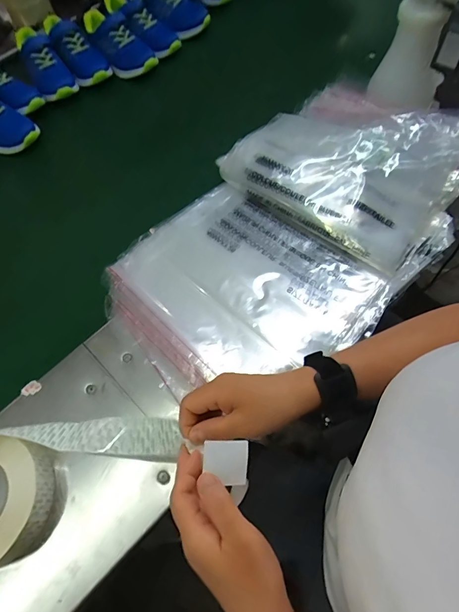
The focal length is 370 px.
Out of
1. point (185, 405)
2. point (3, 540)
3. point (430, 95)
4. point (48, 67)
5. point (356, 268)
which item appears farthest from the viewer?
point (48, 67)

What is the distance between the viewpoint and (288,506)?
0.45m

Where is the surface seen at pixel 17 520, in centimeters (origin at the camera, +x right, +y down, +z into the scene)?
(-22.4, 22.6, 38.7)

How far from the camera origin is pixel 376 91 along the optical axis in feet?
2.36

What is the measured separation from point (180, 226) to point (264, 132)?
0.655ft

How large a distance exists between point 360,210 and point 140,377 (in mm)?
372

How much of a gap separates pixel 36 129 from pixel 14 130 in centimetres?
4.1

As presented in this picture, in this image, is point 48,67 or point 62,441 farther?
point 48,67

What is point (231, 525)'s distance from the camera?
0.27m

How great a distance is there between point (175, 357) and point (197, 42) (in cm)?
84.3

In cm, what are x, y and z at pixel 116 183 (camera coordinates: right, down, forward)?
(-21.7, -23.5, 70.7)

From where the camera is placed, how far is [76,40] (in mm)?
825

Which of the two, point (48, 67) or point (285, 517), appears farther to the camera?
point (48, 67)

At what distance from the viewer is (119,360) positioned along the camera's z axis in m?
0.50

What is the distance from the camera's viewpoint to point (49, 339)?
83.0 centimetres

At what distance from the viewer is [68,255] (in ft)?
2.59

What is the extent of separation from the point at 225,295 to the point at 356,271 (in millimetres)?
183

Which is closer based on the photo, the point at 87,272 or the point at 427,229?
the point at 427,229

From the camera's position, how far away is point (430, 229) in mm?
513

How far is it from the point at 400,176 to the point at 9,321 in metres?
0.81

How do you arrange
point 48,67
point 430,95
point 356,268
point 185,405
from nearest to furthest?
point 185,405, point 356,268, point 430,95, point 48,67

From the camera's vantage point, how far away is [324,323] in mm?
474

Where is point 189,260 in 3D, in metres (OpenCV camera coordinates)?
(-0.058, -0.066, 0.532)
